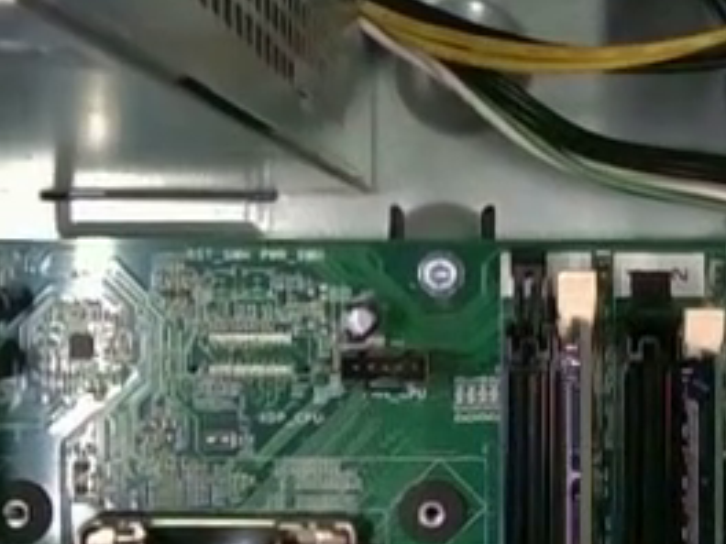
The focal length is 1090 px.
What depth does the camera see the spot at pixel column 169, row 116 at (cm)? Answer in a sentence. Answer: From the viewpoint of this photo, the spot at pixel column 169, row 116 is 10.3cm away.
How far away does the spot at pixel column 160, row 281 sit from the point where this was shot (cm)? Answer in a sentence. Answer: The estimated depth of the spot at pixel column 160, row 281 from the camera is 20.4cm.
So how far away from us is the spot at pixel column 232, row 460 in this picture (cm)? Answer in a sentence. Answer: By my estimate, the spot at pixel column 232, row 460 is 20.2cm from the camera.
Kindly provide the distance between the spot at pixel column 169, row 116 and the spot at pixel column 160, row 281. In cm, please. Answer in a sentence. Answer: From the spot at pixel column 169, row 116 to the spot at pixel column 160, row 281 it is 10.4cm.
what is distance of the spot at pixel column 482, row 479 to the camera
In cm, please. Answer in a sentence. Answer: In camera coordinates, the spot at pixel column 482, row 479 has a depth of 19.6cm.
Depth of the spot at pixel column 611, row 111 from the viewer (cm)? Answer in a sentence. Answer: Measured from the camera, the spot at pixel column 611, row 111 is 19.9cm away.
Give me the depth of the spot at pixel column 705, row 136. In cm, please. Answer in a sentence. Answer: The spot at pixel column 705, row 136 sits 19.9cm from the camera.
